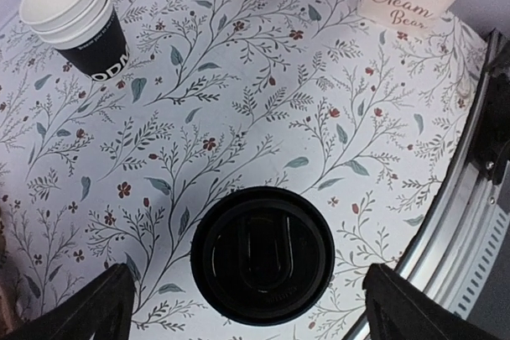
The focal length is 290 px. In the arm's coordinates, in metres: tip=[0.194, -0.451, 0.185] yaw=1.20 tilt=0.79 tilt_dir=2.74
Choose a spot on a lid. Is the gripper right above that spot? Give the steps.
Lid: at (262, 247)
Going straight down, the gripper lands at: (246, 267)
Offset right in the picture ≈ 0.010 m
Offset up in the picture ≈ 0.011 m
Picture right, in the arm's axes = (cos(yaw), sin(yaw)) = (cos(1.20), sin(1.20)) = (0.362, 0.932)
Picture up, in the arm's axes = (-sin(yaw), cos(yaw)) = (-0.932, 0.362)
Move = offset right × picture right + offset up × picture up = 0.010 × (0.362, 0.932) + 0.011 × (-0.932, 0.362) = (-0.007, 0.013) m
New position = tip + move = (0.194, -0.451) + (-0.007, 0.013) = (0.187, -0.438) m
Length of the move = √((-0.007)² + 0.013²) = 0.015 m
Lined up (within 0.02 m)? 0.015 < 0.02, so yes
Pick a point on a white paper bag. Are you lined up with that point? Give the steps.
White paper bag: at (404, 0)
Going straight down, the gripper lands at: (246, 267)
Offset right in the picture ≈ 0.205 m
Offset up in the picture ≈ 0.289 m
Picture right, in the arm's axes = (cos(yaw), sin(yaw)) = (cos(1.20), sin(1.20)) = (0.362, 0.932)
Picture up, in the arm's axes = (-sin(yaw), cos(yaw)) = (-0.932, 0.362)
Move = offset right × picture right + offset up × picture up = 0.205 × (0.362, 0.932) + 0.289 × (-0.932, 0.362) = (-0.195, 0.296) m
New position = tip + move = (0.194, -0.451) + (-0.195, 0.296) = (-0.001, -0.155) m
Length of the move = √((-0.195)² + 0.296²) = 0.354 m
Lined up (within 0.02 m)? 0.354 ≥ 0.02, so no
